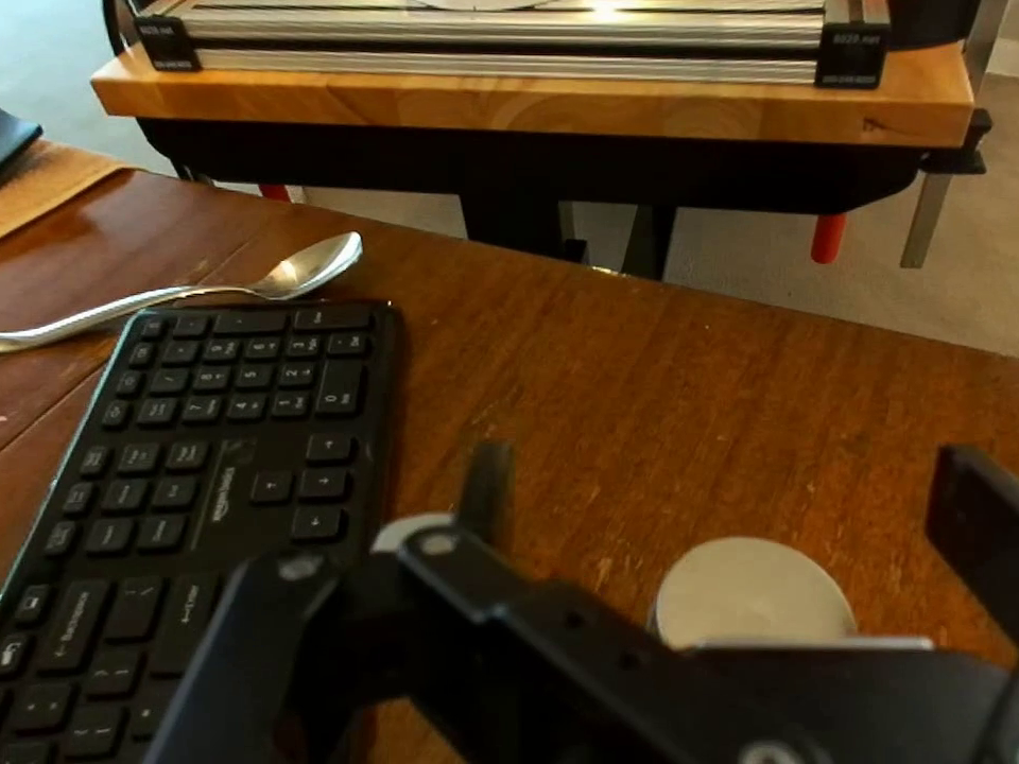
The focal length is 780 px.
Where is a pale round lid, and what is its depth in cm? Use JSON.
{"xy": [753, 594], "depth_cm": 17.1}
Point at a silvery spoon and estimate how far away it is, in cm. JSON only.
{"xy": [304, 270], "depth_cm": 42.2}
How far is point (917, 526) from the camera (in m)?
0.302
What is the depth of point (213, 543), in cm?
29.5
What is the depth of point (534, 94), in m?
0.505
